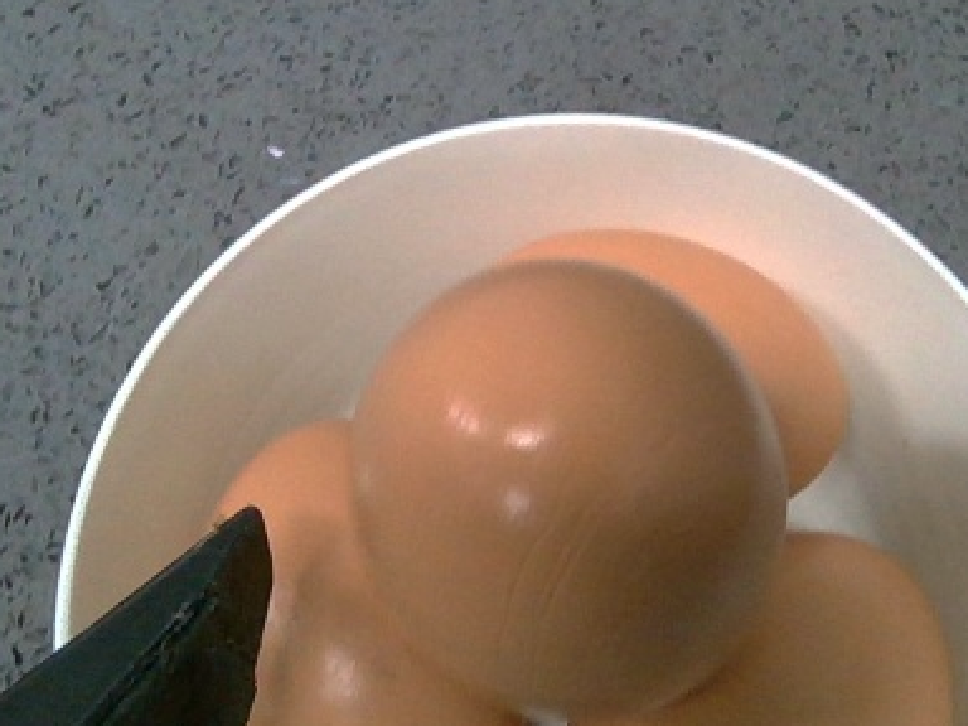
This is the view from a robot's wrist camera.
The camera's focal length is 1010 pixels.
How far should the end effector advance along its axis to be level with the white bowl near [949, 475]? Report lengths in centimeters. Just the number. 2.3
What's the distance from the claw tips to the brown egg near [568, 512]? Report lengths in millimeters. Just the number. 24
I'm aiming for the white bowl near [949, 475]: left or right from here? right
